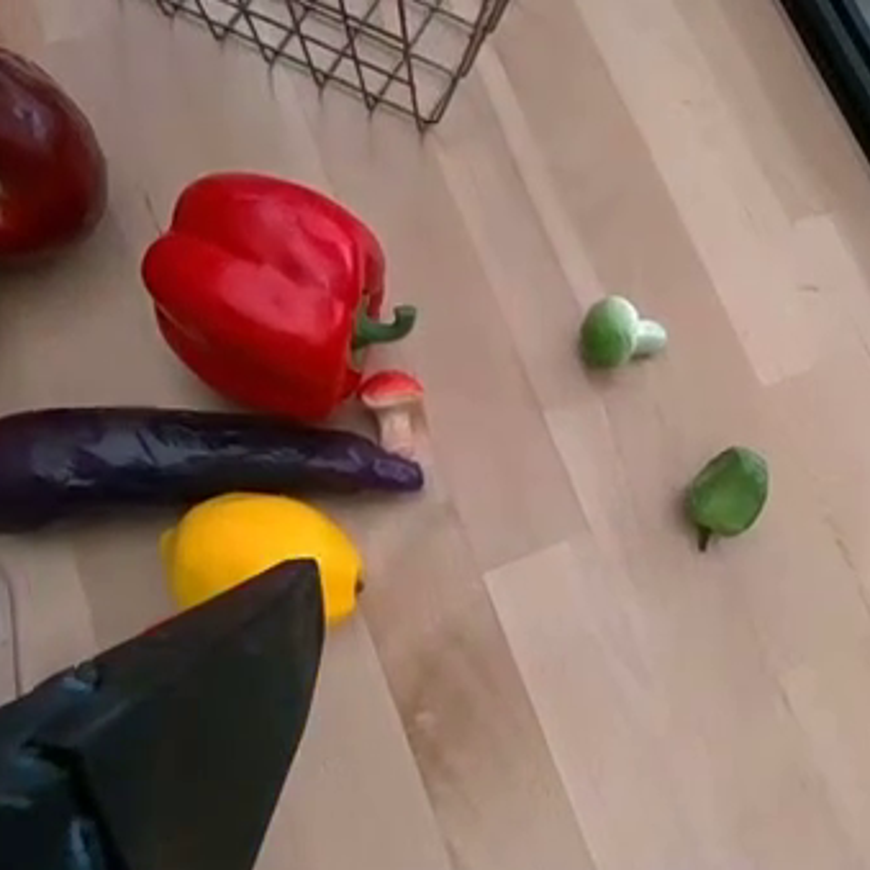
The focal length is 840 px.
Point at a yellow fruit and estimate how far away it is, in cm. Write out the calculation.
Position in the image: (257, 545)
Endpoints: (160, 545), (364, 566)
Size in pixels = √((364 − 160)² + (566 − 545)²) = 205 px
Actual size ≈ 7.0 cm
Depth = focal length × actual size / size in pixels = 840 × 7.0 / 205 = 28.7 cm
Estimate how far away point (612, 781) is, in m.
0.315
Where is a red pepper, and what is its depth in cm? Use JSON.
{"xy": [265, 283], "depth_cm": 27.4}
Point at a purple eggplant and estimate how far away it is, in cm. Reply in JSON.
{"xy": [142, 468], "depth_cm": 29.0}
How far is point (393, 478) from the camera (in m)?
0.318
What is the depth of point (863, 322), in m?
0.373
